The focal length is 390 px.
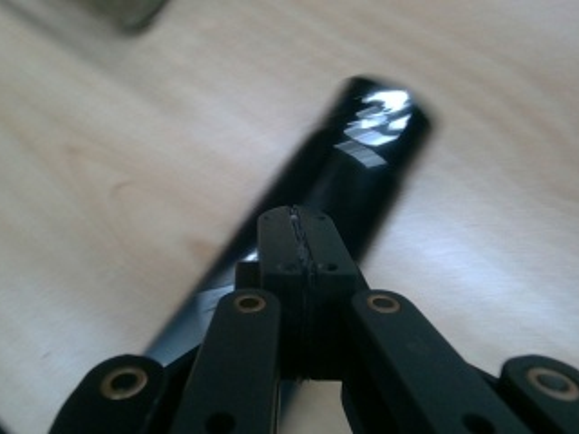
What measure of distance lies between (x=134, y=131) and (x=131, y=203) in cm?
3.2

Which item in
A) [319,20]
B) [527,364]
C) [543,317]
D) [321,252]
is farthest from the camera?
[319,20]

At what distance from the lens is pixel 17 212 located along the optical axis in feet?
0.524

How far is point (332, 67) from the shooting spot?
169 mm

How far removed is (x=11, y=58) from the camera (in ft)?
0.570

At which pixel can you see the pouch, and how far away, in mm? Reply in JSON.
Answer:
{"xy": [368, 150], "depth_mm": 160}

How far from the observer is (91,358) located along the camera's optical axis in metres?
0.148

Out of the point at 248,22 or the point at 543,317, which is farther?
the point at 248,22

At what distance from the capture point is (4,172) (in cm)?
16.3

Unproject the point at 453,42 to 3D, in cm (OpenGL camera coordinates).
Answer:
(6.8, 7.3, -17.0)

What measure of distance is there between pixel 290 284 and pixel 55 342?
4.88 inches

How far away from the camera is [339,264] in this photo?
0.080 metres

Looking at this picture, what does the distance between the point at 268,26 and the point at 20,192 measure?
13.1 centimetres

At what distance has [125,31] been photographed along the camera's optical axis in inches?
6.87

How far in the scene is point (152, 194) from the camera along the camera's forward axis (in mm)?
160

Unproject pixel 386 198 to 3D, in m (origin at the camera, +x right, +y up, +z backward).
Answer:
(0.038, 0.007, -0.158)

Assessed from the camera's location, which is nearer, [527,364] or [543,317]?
[527,364]

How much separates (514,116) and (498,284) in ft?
0.221
